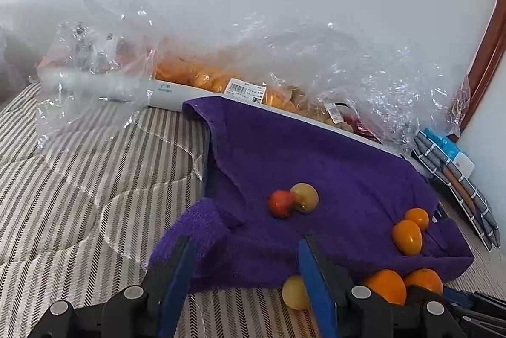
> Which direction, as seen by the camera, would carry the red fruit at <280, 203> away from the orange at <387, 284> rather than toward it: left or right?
left
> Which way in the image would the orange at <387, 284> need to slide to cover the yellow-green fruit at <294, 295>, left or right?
left
